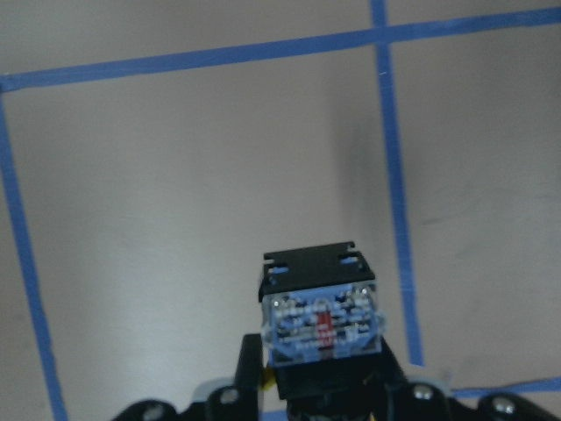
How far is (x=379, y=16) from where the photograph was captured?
0.809 feet

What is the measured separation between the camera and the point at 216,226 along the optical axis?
260mm

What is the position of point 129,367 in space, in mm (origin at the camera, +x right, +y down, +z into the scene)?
(-101, 103, 271)

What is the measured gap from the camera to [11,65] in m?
0.247

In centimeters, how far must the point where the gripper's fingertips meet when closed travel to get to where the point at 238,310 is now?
11.4

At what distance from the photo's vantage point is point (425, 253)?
26.4 cm

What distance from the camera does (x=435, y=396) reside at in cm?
11.0

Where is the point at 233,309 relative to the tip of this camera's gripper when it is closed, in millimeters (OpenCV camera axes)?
(-44, 6, 106)

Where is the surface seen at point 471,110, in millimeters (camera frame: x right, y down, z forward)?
(118, -63, 254)

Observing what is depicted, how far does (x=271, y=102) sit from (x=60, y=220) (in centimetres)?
15.4

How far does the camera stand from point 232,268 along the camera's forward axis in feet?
0.865

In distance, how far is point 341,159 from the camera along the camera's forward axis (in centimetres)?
25.6

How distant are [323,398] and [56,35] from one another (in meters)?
0.252

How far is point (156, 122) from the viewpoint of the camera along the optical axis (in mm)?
252

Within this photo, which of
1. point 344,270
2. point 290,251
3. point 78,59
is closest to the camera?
point 344,270

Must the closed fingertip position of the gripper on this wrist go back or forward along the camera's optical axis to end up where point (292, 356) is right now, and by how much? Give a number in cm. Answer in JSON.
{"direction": "back", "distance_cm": 4.1}

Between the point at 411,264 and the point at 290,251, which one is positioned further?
the point at 411,264

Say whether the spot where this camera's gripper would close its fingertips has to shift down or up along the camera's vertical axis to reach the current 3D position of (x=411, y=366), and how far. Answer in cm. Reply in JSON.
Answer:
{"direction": "down", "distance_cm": 4.6}

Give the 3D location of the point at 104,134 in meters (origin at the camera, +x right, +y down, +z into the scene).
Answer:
(-0.110, -0.048, 0.253)

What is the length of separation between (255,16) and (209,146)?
84mm

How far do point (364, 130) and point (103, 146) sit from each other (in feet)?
0.534

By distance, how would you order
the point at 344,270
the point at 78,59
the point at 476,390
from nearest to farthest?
1. the point at 344,270
2. the point at 78,59
3. the point at 476,390

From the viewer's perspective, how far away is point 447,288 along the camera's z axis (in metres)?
0.267

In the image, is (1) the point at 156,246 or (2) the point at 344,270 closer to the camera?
(2) the point at 344,270

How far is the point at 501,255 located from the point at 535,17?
149 mm

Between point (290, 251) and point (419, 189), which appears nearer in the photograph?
point (290, 251)

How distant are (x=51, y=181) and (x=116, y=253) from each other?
2.36 inches
